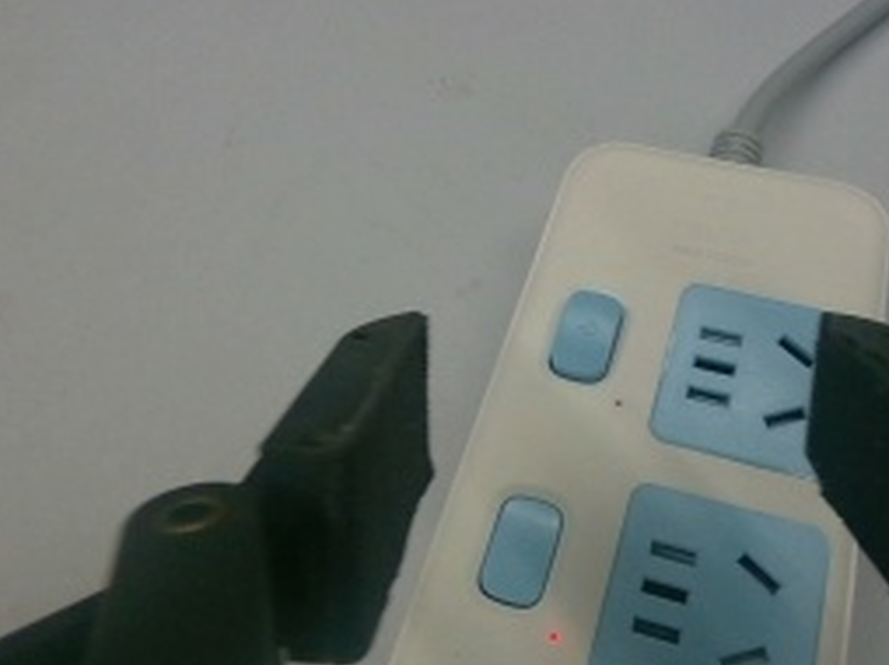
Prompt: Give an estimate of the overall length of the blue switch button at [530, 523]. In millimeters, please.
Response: ~17 millimetres

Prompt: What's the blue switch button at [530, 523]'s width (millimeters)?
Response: ~11 millimetres

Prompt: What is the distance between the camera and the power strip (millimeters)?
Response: ~125 millimetres

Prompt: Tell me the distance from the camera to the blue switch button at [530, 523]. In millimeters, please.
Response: ~132 millimetres

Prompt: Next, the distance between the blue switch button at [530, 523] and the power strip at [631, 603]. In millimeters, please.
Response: ~22 millimetres

